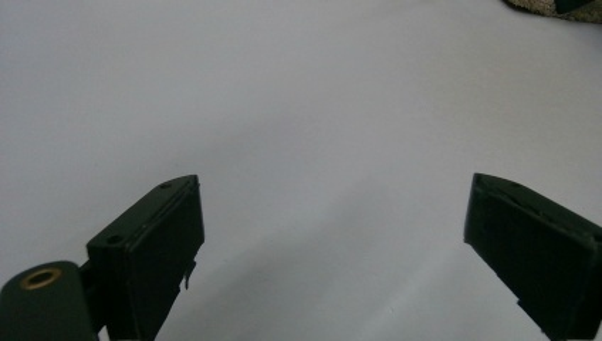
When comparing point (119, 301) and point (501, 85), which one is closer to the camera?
point (119, 301)

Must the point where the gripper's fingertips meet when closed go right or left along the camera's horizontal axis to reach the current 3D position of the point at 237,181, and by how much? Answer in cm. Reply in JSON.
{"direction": "left", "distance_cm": 4.2}

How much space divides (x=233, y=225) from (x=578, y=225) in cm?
12.1

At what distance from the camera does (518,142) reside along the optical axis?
19.9 centimetres

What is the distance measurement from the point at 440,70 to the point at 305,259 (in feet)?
0.617

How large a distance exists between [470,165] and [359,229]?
0.085 m

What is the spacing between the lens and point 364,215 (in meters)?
0.154

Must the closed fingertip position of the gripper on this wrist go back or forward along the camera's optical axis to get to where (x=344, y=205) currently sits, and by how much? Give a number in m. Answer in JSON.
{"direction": "forward", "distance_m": 0.043}

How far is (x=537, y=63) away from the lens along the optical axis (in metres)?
0.261

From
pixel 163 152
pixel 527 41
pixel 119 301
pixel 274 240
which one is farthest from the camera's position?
pixel 527 41

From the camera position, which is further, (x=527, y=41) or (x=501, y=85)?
(x=527, y=41)

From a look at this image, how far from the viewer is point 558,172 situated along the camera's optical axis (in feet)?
0.611

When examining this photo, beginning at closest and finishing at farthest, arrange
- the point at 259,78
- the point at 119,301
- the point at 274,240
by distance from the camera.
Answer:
the point at 119,301 < the point at 274,240 < the point at 259,78

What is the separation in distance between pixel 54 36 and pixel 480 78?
1.027 feet

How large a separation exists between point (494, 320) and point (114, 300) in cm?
14.3

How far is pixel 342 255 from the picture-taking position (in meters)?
0.141

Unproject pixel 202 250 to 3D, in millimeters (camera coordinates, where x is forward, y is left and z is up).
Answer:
(135, 43, -35)

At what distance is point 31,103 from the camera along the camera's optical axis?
0.176m

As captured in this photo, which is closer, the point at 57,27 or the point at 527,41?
the point at 57,27

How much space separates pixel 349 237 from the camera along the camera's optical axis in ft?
0.479

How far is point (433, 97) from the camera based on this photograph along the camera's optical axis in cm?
21.7

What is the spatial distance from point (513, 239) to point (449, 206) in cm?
9.1

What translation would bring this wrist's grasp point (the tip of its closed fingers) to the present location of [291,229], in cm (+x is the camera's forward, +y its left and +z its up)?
(3.2, 1.4, -2.0)

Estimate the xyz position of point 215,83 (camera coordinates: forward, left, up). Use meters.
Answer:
(0.202, 0.057, 0.058)

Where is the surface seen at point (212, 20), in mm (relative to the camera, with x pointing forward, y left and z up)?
(247, 72, 121)

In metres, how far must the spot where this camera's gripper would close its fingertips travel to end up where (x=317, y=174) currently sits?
0.053

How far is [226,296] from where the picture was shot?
0.125m
